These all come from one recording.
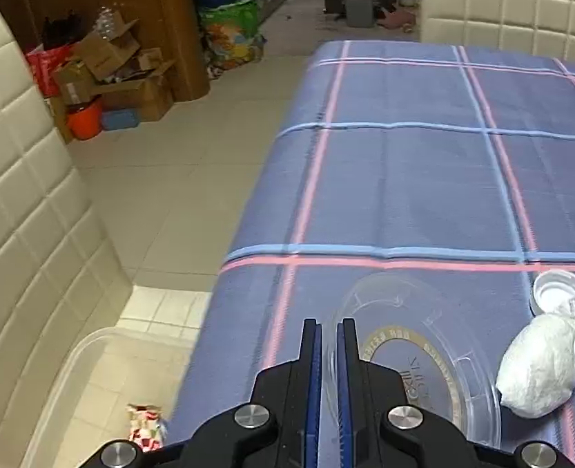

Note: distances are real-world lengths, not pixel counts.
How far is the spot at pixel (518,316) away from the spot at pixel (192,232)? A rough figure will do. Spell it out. four feet
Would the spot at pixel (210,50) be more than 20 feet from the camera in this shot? no
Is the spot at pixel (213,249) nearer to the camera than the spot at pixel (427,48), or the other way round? the spot at pixel (427,48)
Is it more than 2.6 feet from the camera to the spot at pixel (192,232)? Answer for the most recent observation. yes
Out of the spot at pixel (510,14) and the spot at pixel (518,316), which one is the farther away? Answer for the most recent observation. the spot at pixel (510,14)
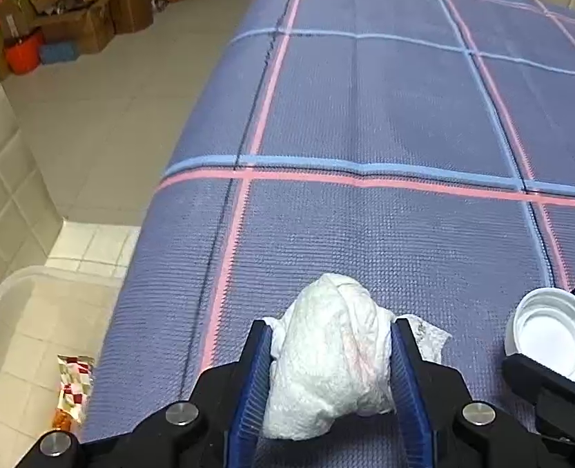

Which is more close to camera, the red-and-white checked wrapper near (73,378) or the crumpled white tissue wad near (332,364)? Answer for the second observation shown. the crumpled white tissue wad
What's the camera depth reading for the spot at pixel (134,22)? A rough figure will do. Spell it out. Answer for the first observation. six feet
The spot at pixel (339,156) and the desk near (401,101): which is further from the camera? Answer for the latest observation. the desk near (401,101)
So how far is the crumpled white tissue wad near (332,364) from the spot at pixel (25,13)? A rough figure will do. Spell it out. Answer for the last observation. eight feet
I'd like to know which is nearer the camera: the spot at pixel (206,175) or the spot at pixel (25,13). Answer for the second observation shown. the spot at pixel (206,175)
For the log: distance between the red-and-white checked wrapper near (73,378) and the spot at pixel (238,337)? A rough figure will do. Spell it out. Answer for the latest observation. one foot
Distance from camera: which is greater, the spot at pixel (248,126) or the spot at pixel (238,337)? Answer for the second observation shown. the spot at pixel (248,126)
